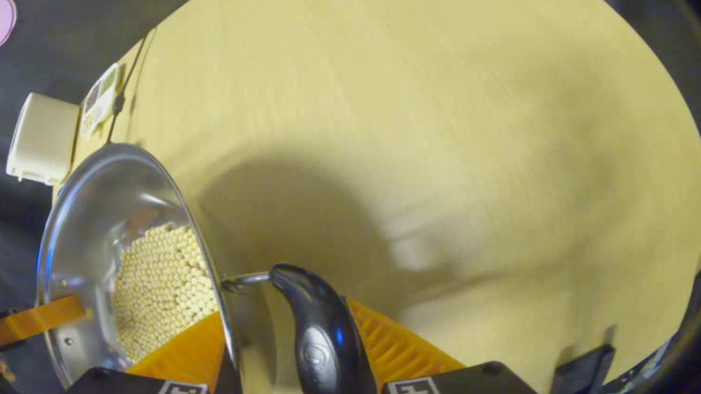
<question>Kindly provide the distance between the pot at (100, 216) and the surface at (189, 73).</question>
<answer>Approx. 0.273 m</answer>
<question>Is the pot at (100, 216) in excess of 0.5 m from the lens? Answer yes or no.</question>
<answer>No</answer>
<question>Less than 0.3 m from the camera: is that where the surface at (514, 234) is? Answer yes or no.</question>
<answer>Yes</answer>
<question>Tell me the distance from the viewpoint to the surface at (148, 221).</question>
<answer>Approx. 0.216 m</answer>
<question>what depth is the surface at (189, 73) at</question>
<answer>Approx. 0.357 m</answer>
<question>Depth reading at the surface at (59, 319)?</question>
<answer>Approx. 0.161 m</answer>
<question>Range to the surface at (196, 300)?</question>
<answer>Approx. 0.188 m</answer>
